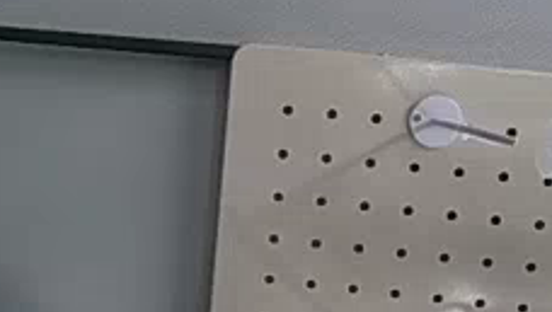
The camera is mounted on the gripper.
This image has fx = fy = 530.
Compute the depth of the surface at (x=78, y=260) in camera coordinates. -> about 38.9 cm
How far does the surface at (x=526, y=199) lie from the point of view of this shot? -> about 34.9 cm
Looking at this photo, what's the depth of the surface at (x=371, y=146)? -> about 34.9 cm
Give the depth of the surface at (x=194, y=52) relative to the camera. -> about 35.3 cm
